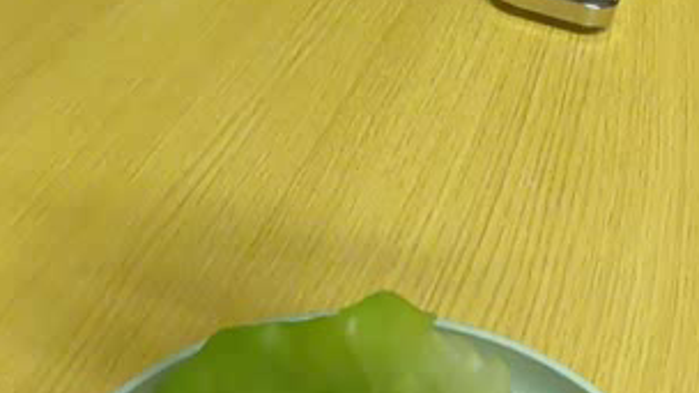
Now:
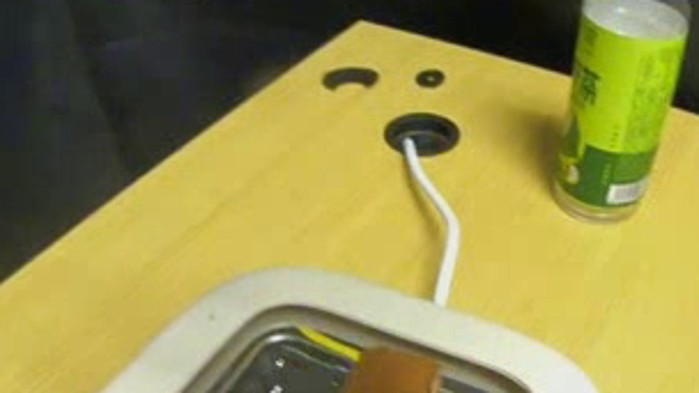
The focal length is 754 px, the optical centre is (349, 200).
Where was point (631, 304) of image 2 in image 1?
out of view
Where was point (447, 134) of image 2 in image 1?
out of view
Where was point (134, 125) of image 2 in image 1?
out of view
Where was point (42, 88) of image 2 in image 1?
out of view
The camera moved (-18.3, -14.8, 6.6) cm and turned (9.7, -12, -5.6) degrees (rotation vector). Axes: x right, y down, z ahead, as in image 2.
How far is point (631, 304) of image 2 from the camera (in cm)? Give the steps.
Match in image 1: out of view, so can't triangulate
Depth: about 41.0 cm
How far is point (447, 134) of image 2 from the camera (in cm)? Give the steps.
Match in image 1: out of view, so can't triangulate
Depth: about 56.6 cm
